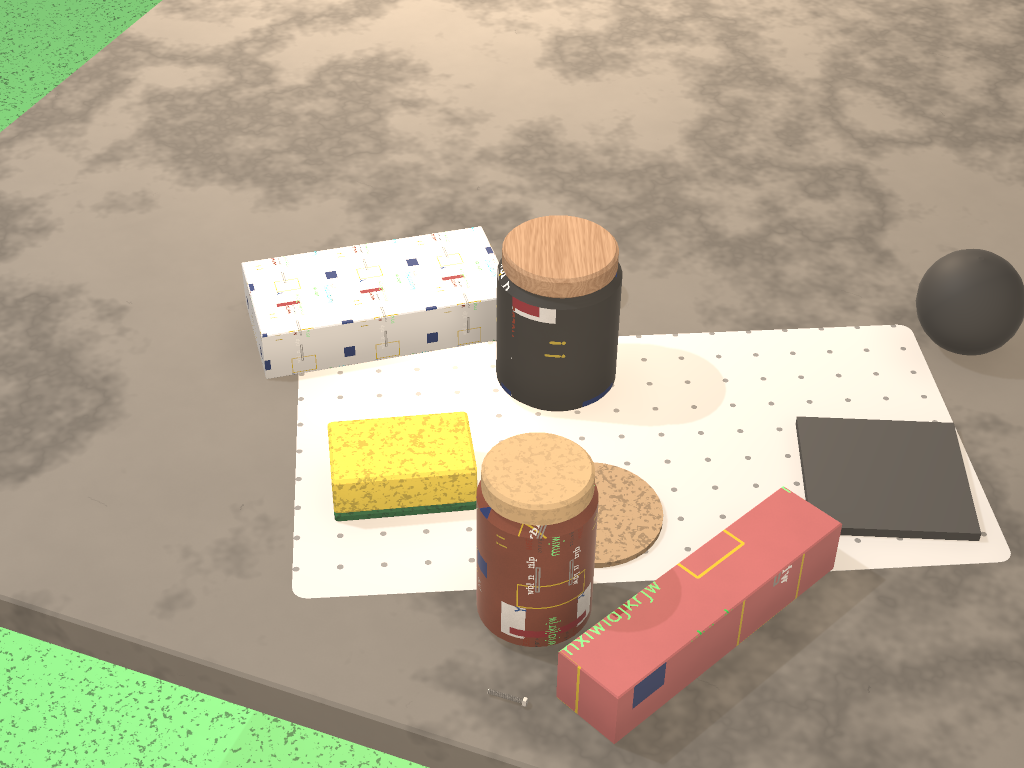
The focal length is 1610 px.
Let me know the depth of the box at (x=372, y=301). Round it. Approx. 108 cm.
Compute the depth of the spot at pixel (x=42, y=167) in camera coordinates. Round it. Approx. 127 cm.
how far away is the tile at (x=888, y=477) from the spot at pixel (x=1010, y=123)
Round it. Approx. 48 cm.
